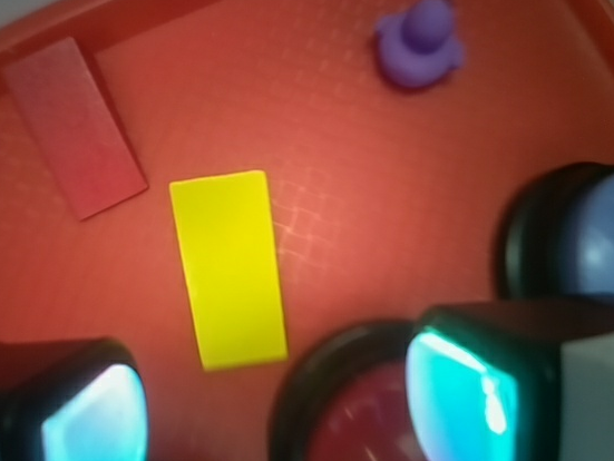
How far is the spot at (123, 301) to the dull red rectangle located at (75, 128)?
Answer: approximately 2.6in
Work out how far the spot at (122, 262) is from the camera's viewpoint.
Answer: approximately 5.1in
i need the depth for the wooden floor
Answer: can't see any wooden floor
